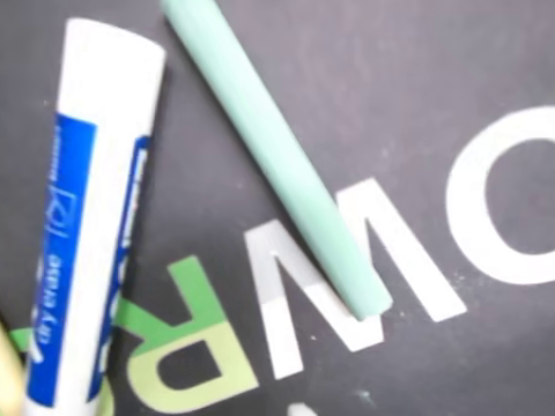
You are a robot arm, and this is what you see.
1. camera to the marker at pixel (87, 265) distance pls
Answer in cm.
about 8.2 cm
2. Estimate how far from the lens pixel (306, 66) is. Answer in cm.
about 9.1 cm
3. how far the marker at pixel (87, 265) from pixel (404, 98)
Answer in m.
about 0.077 m
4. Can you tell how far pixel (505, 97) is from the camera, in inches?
about 3.6 in
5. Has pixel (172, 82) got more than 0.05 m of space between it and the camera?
yes
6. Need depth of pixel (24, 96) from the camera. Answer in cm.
about 9.3 cm
